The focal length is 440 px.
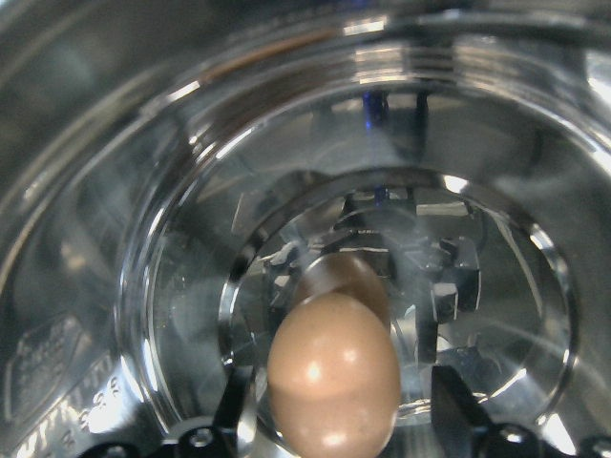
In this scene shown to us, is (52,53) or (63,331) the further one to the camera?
(63,331)

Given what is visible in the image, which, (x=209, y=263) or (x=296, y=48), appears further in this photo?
(x=209, y=263)

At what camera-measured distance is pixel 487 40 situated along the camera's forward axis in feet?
0.44

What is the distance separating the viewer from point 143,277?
16.2cm

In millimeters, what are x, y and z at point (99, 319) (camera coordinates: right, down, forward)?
(-70, 30, 146)

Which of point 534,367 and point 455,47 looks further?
point 534,367

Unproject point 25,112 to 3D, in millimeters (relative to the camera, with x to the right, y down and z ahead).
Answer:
(-68, -28, 105)

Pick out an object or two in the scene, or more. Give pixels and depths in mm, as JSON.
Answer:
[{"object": "tan egg", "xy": [332, 376], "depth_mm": 122}]

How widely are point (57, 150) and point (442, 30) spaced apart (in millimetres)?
115

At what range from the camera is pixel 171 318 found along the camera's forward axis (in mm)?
174

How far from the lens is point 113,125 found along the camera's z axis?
0.13 metres

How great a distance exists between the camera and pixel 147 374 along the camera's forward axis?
0.17 m

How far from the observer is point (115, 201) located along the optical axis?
0.14 metres

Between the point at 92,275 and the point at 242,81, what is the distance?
0.08m

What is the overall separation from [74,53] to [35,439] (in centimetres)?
10.1

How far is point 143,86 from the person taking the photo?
0.13m

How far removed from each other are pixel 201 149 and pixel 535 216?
123 millimetres

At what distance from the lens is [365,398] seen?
0.12 metres
